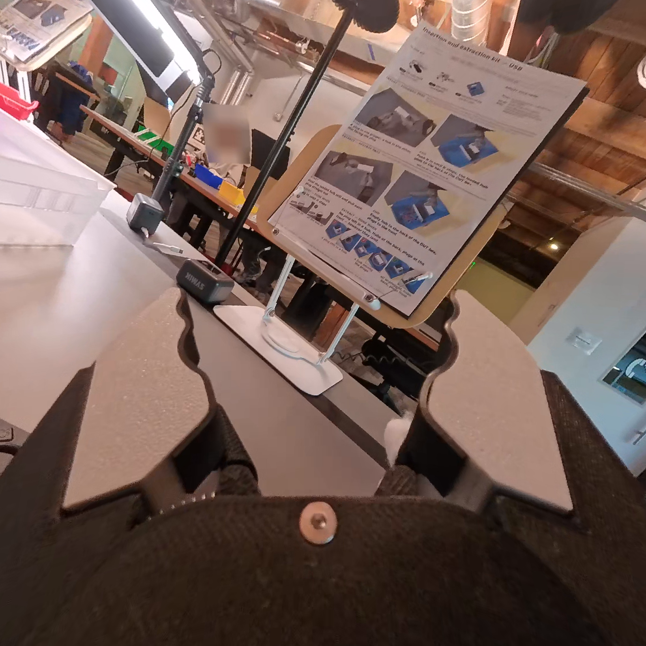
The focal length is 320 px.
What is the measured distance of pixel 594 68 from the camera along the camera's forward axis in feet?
9.26

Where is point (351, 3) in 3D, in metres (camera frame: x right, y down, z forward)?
(0.131, -1.483, 1.383)

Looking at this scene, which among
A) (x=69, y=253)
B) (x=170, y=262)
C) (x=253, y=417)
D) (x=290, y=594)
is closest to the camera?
(x=290, y=594)

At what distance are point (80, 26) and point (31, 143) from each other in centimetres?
66.5

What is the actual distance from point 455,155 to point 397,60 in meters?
0.21

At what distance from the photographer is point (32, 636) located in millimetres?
43

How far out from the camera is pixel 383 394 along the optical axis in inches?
85.83

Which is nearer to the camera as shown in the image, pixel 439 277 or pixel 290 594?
pixel 290 594

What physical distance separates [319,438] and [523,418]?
337 mm

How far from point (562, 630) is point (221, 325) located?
482 millimetres

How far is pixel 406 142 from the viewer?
1.605 ft

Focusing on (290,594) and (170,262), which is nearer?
(290,594)

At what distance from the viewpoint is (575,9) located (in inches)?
75.30

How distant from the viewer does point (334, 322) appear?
2902 millimetres

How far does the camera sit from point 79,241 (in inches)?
17.74

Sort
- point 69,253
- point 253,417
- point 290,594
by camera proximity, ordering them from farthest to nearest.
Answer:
point 69,253
point 253,417
point 290,594

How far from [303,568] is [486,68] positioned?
0.67 m

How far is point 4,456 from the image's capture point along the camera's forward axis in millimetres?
166

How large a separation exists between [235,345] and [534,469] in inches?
16.79

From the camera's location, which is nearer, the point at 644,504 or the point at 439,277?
the point at 644,504

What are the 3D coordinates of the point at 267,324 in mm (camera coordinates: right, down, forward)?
(-102, 1, 576)

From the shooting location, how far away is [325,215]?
0.50 m

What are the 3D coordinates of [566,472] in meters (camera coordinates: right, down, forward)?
(0.047, 0.028, 0.064)
